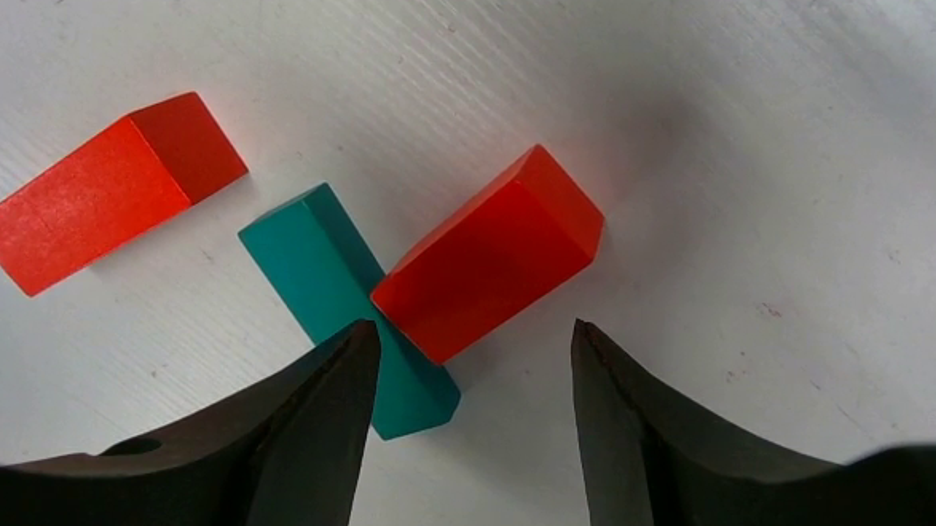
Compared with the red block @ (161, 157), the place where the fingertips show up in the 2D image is lower.
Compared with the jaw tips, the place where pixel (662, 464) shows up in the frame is lower.
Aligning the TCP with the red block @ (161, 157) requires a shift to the left.
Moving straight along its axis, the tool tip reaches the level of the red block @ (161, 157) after 3.1 cm.
